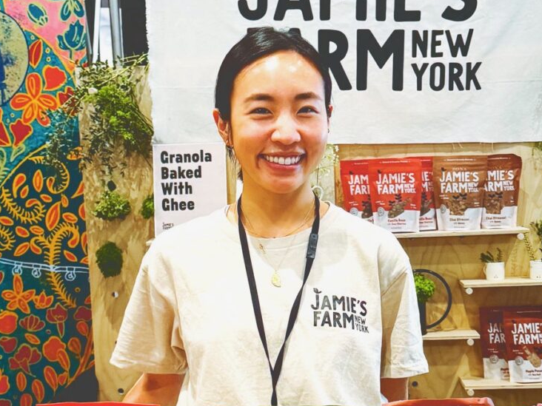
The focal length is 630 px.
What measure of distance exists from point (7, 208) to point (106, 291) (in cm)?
65

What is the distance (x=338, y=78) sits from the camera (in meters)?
2.95

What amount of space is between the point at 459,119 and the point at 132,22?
1.65 metres

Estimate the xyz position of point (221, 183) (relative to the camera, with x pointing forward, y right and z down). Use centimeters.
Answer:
(302, -24, -10)

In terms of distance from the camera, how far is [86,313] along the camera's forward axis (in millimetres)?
3258

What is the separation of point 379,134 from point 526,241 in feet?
2.96

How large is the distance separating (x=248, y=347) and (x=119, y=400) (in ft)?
5.78

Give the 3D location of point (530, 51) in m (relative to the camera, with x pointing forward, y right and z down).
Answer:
(2.89, 1.21, -0.71)

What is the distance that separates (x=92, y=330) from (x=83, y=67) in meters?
1.30

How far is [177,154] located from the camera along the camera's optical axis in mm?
3018

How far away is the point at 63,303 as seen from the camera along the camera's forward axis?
3.24m

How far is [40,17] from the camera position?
312 centimetres

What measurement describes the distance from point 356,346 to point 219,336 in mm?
368

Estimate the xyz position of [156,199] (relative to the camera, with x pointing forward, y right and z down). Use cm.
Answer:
(303, -54, -2)

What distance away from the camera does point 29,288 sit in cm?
323

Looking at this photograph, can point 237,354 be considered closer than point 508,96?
Yes

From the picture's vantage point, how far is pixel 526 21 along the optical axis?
2.88 metres

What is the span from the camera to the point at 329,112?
1.89 m

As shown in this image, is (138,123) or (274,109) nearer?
(274,109)

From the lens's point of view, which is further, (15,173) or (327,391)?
(15,173)

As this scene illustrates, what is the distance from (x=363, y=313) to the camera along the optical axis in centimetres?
173
